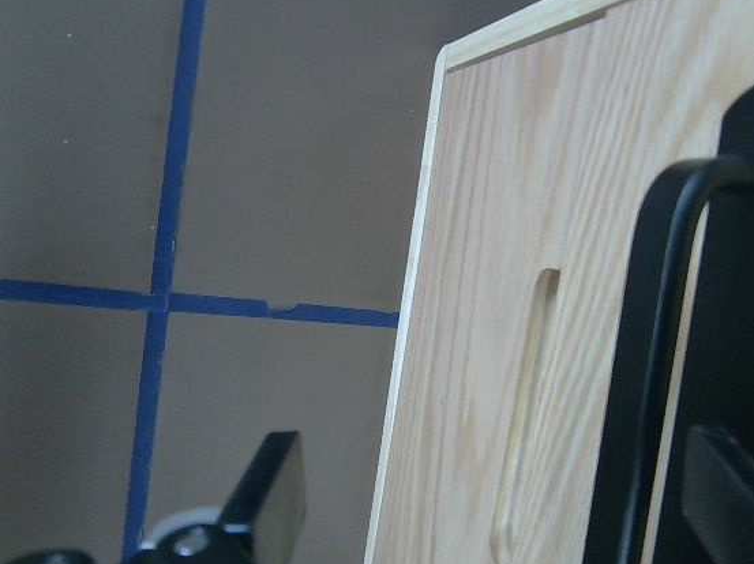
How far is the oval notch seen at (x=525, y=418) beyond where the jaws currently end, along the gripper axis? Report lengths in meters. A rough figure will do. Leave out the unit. 0.09
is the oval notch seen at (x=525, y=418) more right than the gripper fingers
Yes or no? yes
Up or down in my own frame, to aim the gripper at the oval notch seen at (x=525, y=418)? down
